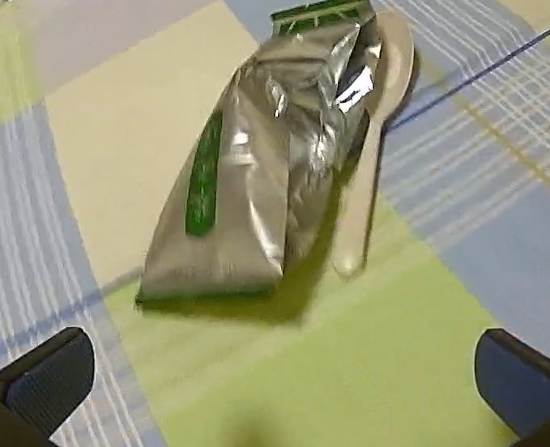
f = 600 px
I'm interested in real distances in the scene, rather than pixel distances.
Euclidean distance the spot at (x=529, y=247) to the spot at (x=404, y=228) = 60 mm
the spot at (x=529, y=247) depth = 263 mm
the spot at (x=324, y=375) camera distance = 253 mm
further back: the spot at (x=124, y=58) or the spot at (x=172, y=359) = the spot at (x=124, y=58)
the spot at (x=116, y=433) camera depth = 258 mm
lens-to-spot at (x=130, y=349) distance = 280 mm
